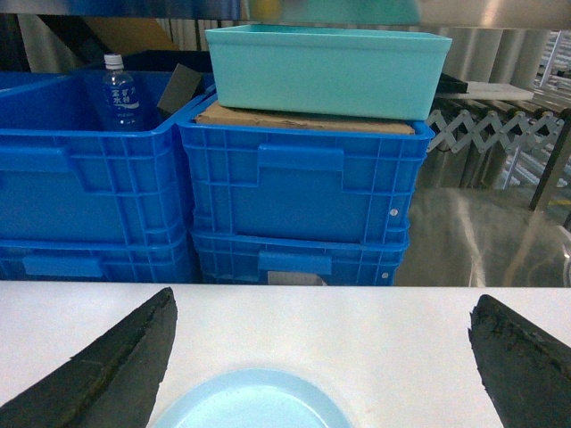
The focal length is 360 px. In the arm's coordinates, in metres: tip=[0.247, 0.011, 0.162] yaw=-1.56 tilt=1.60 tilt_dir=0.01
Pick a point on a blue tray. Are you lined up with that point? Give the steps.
Blue tray: pixel (253, 405)
Spot straight below the gripper: below the image
Error right in the image ≈ -0.045 m
Error up in the image ≈ 0.140 m
Image right, in the arm's axes = (cos(yaw), sin(yaw)) = (cos(-1.56), sin(-1.56)) = (0.011, -1.000)
Image up, in the arm's axes = (-sin(yaw), cos(yaw)) = (1.000, 0.011)
Move = error right · image right + error up · image up = -0.045 · (0.011, -1.000) + 0.140 · (1.000, 0.011) = (0.140, 0.047) m
Goal = tip + move = (0.247, 0.011) + (0.140, 0.047) = (0.387, 0.058) m
Distance to move = √(0.140² + 0.047²) = 0.148 m
Lined up (within 0.02 m)? 0.148 ≥ 0.02, so no
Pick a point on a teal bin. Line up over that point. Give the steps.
Teal bin: pixel (326, 67)
Spot straight below the gripper: below the image
Error right in the image ≈ 0.028 m
Error up in the image ≈ 0.430 m
Image right, in the arm's axes = (cos(yaw), sin(yaw)) = (cos(-1.56), sin(-1.56)) = (0.011, -1.000)
Image up, in the arm's axes = (-sin(yaw), cos(yaw)) = (1.000, 0.011)
Move = error right · image right + error up · image up = 0.028 · (0.011, -1.000) + 0.430 · (1.000, 0.011) = (0.430, -0.023) m
Goal = tip + move = (0.247, 0.011) + (0.430, -0.023) = (0.677, -0.012) m
Distance to move = √(0.430² + (-0.023)²) = 0.431 m
Lined up already (within 0.02 m)? 0.431 ≥ 0.02, so no
